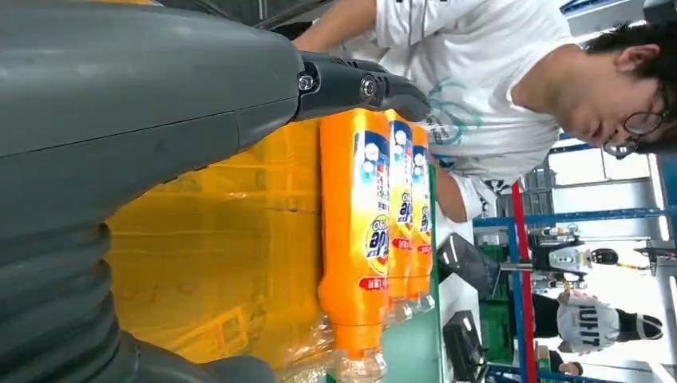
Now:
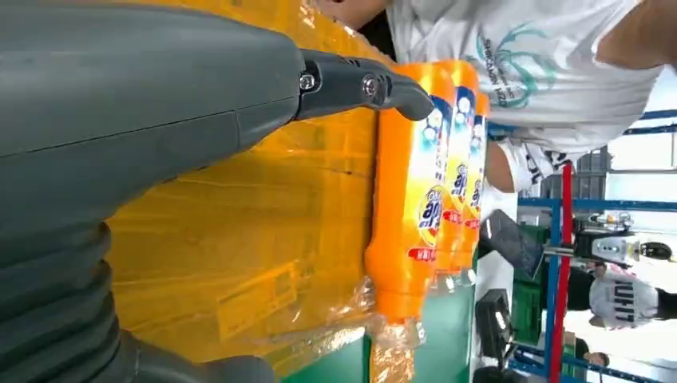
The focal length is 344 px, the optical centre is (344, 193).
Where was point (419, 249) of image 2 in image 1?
[369, 278]
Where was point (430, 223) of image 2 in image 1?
[378, 252]
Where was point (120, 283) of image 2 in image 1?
hidden
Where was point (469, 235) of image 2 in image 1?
[423, 260]
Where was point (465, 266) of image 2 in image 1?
[423, 291]
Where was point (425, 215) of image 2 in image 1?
[372, 245]
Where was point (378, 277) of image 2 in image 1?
[332, 311]
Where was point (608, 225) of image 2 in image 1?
[560, 237]
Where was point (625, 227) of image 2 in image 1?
[575, 237]
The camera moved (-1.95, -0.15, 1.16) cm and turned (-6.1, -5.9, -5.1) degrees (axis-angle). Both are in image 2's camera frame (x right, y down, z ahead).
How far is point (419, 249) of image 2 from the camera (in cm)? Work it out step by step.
In image 1: (369, 278)
Lens distortion: small
Without the rotation = (369, 278) rotated by (6.1, 5.9, 5.1) degrees = (398, 244)
Shift in x = 398 − 419 = -21 px
Pixels from centre = 398 − 344 = 54 px
Depth = (focal length × move right − pixels from centre × move ahead) ÷ shift = (344 × (-1.95) − 54 × 1.16) ÷ (-21) = (-670.8 − 62.64) ÷ (-21) = -733.44 ÷ (-21) = 34.9 cm
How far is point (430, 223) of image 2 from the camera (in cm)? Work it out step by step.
In image 1: (378, 252)
Lens distortion: small
Without the rotation = (378, 252) rotated by (6.1, 5.9, 5.1) degrees = (410, 220)
Shift in x = 410 − 430 = -20 px
Pixels from centre = 410 − 344 = 66 px
Depth = (focal length × move right − pixels from centre × move ahead) ÷ shift = (344 × (-1.95) − 66 × 1.16) ÷ (-20) = (-670.8 − 76.56) ÷ (-20) = -747.36 ÷ (-20) = 37.4 cm
